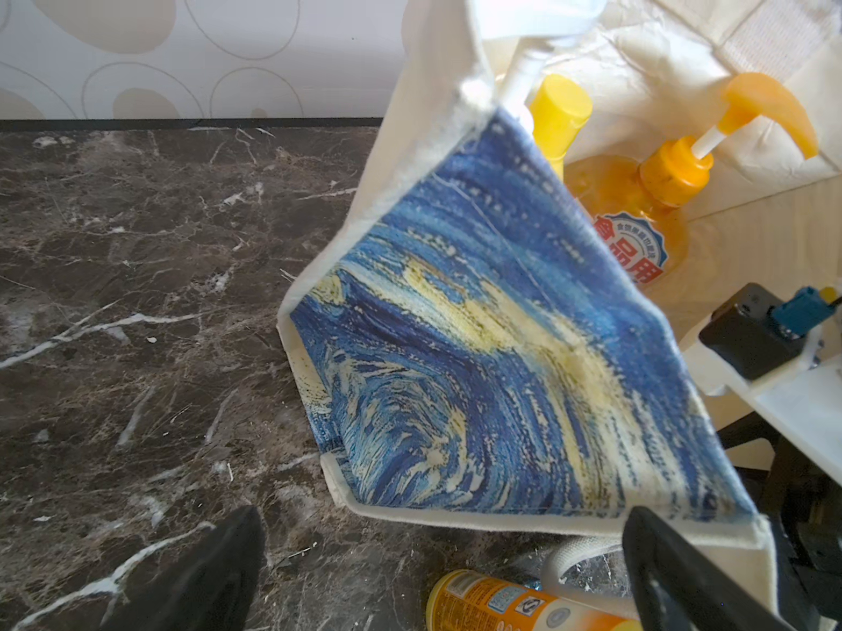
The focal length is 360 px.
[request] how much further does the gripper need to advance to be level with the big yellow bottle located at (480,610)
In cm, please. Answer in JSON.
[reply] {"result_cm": 4.7}
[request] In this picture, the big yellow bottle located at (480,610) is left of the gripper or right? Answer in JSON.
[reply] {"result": "right"}
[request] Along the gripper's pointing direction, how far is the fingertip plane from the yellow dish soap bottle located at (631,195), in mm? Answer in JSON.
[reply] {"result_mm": 194}
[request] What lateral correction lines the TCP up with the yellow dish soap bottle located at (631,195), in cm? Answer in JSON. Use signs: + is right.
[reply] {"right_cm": 12.9}
